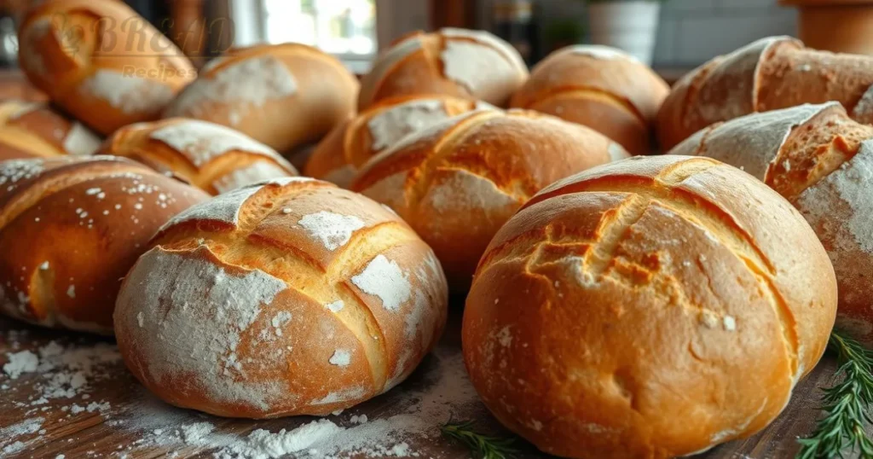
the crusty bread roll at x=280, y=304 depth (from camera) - 15 in
